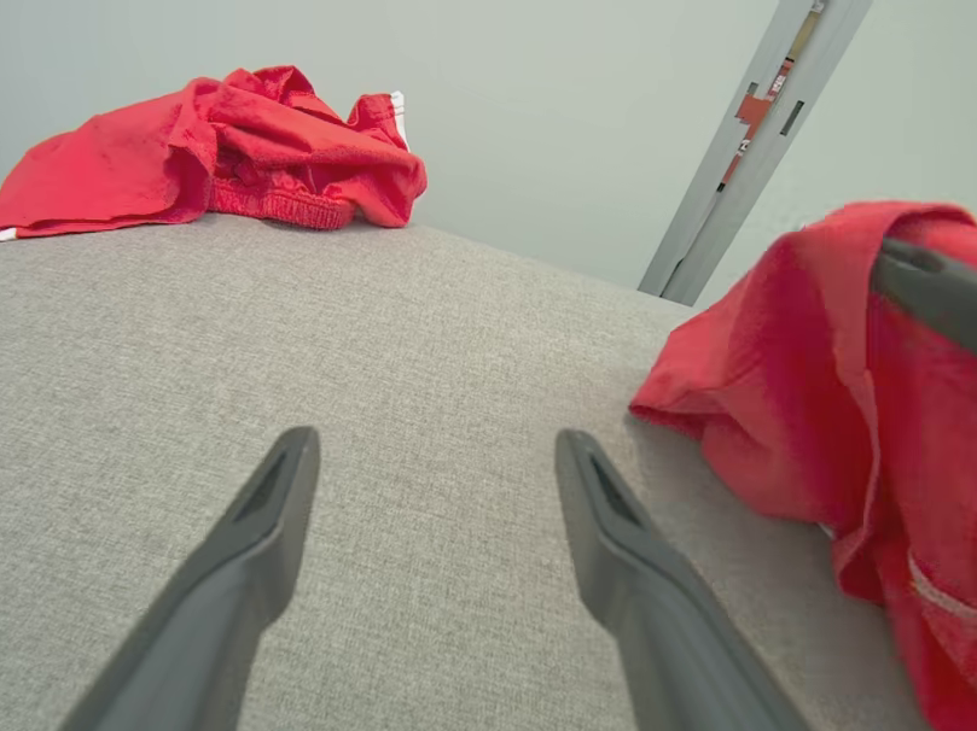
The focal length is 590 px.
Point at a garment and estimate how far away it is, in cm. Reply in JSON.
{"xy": [233, 146], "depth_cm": 36.3}
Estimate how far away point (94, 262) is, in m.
0.300
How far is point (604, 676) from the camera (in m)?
0.185
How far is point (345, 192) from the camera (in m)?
0.374
